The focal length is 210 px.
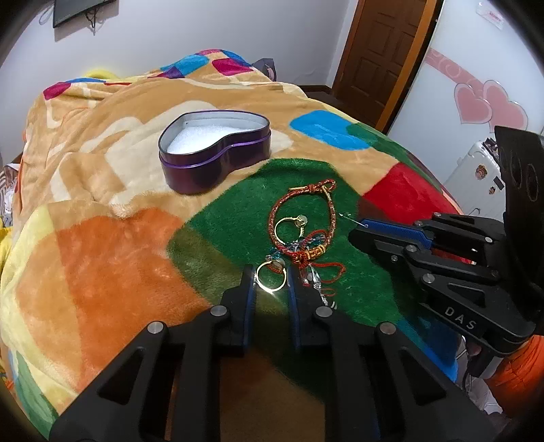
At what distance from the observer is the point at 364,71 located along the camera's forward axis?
1.418 metres

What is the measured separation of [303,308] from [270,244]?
0.190ft

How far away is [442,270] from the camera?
0.085 metres

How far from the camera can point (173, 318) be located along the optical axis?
7.9cm

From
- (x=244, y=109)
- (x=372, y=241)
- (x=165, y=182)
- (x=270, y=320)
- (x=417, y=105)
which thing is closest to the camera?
(x=270, y=320)

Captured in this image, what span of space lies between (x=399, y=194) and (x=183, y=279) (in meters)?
0.195

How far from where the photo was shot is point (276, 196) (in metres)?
0.161

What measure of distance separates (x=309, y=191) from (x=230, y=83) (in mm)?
279

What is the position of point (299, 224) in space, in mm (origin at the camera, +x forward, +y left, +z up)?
(145, -18, -4)

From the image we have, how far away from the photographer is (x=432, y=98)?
68.8 centimetres

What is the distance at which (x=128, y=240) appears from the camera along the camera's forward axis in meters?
0.113

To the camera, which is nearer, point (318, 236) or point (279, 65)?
point (318, 236)

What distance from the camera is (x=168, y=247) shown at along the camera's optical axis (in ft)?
0.391

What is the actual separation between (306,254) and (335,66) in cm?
226.8

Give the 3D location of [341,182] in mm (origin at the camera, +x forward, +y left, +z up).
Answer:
(175, -60, 32)

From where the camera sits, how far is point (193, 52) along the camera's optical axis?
3.153 ft

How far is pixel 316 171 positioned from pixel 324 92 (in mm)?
2223

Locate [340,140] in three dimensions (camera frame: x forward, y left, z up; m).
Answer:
(0.229, -0.082, 0.094)

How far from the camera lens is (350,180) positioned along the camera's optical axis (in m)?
0.178

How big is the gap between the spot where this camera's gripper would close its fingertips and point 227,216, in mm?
50

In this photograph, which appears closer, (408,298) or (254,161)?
(408,298)

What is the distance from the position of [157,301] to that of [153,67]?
1450 mm

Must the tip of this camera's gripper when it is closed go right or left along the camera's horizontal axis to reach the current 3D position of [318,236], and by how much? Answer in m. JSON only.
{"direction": "right", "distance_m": 0.031}

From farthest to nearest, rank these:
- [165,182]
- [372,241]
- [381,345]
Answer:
1. [165,182]
2. [372,241]
3. [381,345]

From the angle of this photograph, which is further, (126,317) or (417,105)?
(417,105)

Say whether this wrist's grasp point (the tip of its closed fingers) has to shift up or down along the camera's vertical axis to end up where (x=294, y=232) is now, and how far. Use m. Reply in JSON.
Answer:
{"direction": "up", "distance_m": 0.026}

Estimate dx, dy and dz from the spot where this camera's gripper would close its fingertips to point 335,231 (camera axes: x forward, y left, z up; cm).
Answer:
(1.5, -4.5, 2.6)
